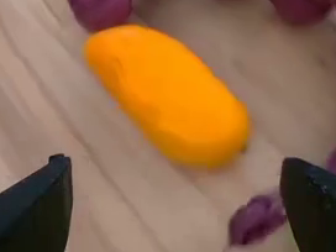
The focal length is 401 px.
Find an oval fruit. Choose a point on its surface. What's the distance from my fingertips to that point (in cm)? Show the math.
Where the fingertips would meet: at (182, 172), depth: about 10.9 cm
Oval fruit: at (167, 95), depth: about 22.6 cm
Forward = object depth - fingertip depth = 22.6 - 10.9 = 11.7 cm
Right of the fingertips: about 0.3 cm
Down from the fingertips: about -2.3 cm
Distance = sqrt(forward^2 + right^2 + down^2) = sqrt(11.7^2 + 0.3^2 + (-2.3)^2) = 11.9 cm
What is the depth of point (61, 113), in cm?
28.4
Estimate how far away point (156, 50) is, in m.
0.237
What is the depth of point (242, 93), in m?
0.272
